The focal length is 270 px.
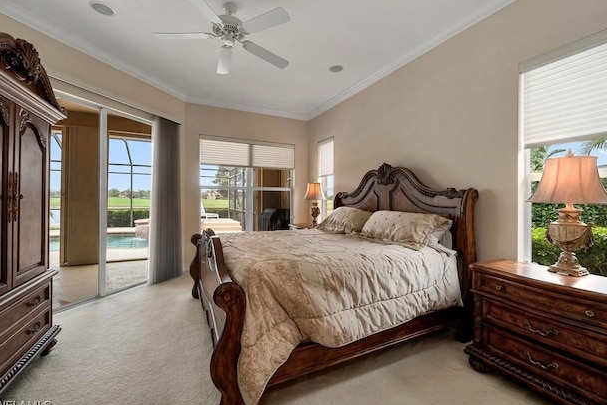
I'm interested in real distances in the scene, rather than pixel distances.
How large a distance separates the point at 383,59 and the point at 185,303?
3798mm

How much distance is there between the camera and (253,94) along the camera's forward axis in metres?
4.50

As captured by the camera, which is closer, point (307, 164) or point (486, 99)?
point (486, 99)

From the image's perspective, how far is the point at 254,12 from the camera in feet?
8.29

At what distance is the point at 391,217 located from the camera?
287 cm

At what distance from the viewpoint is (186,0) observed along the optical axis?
2373 millimetres

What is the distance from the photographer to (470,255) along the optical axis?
2439 mm

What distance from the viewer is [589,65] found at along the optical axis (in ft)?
6.27

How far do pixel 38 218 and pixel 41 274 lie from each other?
417mm

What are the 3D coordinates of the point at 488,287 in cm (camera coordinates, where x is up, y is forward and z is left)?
(-61, 194, -132)

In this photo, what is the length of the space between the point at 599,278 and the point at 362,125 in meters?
3.04

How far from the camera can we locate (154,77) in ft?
12.7

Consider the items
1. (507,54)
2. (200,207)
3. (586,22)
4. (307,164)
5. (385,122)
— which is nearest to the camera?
(586,22)

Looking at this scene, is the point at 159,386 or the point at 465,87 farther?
the point at 465,87

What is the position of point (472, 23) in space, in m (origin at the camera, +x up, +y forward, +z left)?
(1.69, 2.58, -1.60)

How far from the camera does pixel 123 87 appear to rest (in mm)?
3525

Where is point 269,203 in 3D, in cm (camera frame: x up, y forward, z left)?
(-2, 545, 68)

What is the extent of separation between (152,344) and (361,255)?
192 centimetres

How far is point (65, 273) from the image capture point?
11.7 feet

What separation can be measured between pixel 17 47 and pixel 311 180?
4.37 meters

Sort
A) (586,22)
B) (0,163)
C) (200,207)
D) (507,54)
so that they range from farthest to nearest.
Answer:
(200,207) → (507,54) → (586,22) → (0,163)

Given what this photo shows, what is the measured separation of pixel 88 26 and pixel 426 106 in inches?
142

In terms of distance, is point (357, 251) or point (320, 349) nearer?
point (320, 349)
